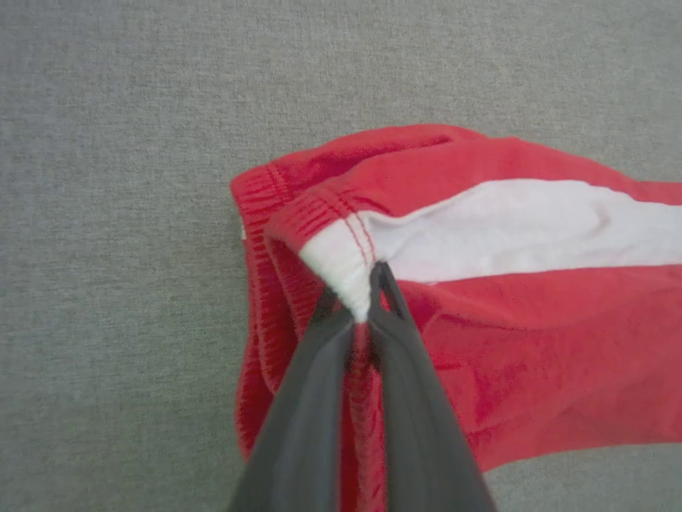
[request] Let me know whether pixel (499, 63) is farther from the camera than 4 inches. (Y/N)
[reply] Y
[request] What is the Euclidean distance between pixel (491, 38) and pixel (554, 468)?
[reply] I get 22.4 centimeters.
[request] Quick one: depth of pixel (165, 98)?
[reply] It's 14.1 centimeters away.
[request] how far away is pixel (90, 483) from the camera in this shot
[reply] About 12.5 centimeters from the camera.
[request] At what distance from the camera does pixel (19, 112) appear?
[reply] 13.0 centimeters.
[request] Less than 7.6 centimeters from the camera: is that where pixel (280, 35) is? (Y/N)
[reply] N
